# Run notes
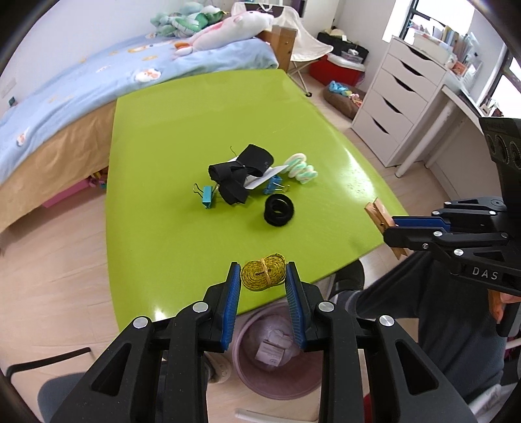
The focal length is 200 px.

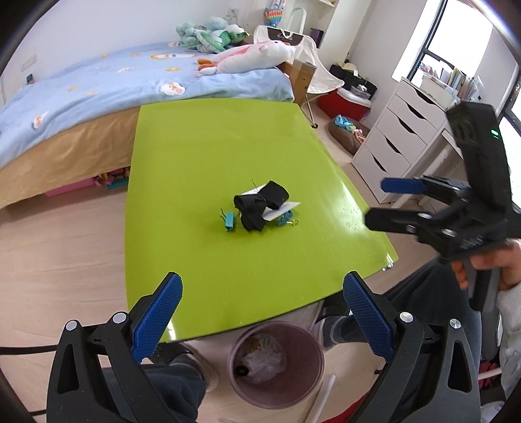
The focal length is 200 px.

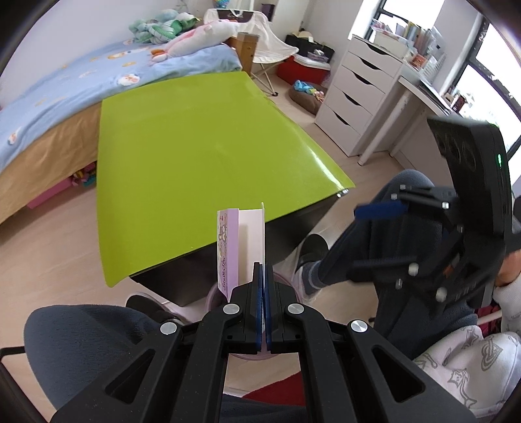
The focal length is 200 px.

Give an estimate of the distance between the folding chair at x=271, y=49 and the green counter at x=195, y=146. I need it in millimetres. 1346
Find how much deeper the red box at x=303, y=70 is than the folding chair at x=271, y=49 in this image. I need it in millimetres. 246
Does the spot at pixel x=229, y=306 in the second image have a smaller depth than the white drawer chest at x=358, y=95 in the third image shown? yes
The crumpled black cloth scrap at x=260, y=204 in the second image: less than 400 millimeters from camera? yes
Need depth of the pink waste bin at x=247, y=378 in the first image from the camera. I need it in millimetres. 293
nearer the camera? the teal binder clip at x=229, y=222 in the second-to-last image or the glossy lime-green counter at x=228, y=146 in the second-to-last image teal binder clip
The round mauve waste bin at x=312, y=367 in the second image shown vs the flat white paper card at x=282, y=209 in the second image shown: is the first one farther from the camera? yes
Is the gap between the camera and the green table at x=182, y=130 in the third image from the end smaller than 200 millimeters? no
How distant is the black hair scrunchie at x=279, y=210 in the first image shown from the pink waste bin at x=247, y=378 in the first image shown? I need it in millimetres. 318
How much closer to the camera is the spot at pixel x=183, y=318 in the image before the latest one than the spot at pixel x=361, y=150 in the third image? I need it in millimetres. 876
